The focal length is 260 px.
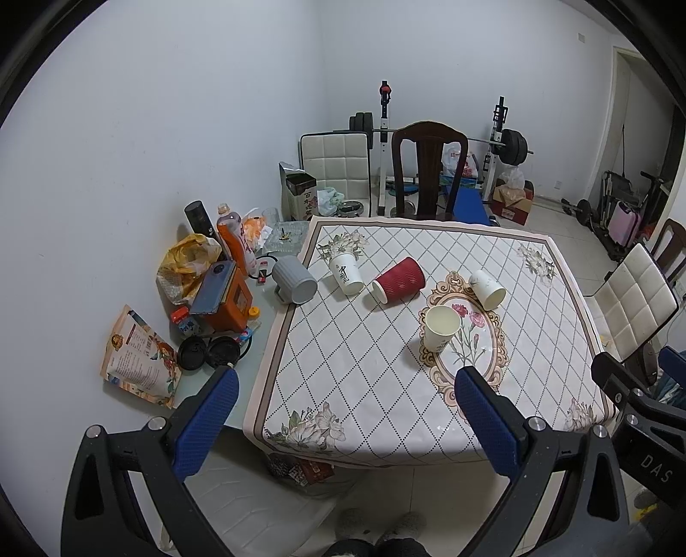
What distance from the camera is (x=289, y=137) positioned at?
1.170 metres

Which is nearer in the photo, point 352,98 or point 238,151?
point 238,151

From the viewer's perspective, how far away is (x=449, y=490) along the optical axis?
2.634 ft

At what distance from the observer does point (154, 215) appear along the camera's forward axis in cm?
46.5

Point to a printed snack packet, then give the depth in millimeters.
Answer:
[136,355], 395 millimeters

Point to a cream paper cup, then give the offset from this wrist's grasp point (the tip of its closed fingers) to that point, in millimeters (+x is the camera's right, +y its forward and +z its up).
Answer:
(441,327), offset (185, 350, -38)

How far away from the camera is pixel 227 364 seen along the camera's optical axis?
0.525 m

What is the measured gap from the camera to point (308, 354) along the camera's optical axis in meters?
0.546

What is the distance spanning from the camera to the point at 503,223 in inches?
77.31

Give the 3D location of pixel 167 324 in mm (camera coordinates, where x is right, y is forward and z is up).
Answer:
(-438, 540, -84)

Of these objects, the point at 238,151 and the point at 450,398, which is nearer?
the point at 450,398

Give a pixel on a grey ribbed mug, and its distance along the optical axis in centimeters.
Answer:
[294,280], 58.9 centimeters

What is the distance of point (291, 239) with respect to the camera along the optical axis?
0.776m

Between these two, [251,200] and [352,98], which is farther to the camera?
[352,98]

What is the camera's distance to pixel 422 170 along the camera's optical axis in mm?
1232

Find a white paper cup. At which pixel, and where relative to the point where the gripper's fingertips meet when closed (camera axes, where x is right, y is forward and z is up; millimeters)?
[486,289], offset (330, 422, 37)

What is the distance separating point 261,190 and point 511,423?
3.640 ft

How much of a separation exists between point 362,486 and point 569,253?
7.759ft

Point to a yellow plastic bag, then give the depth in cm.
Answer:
(188, 263), 53.3 cm

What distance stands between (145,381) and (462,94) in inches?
102.31

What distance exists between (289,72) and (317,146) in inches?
18.71

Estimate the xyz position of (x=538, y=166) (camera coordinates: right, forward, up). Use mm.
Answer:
(1974, 1933, 1260)

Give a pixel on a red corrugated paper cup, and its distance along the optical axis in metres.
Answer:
[398, 280], 0.579 metres
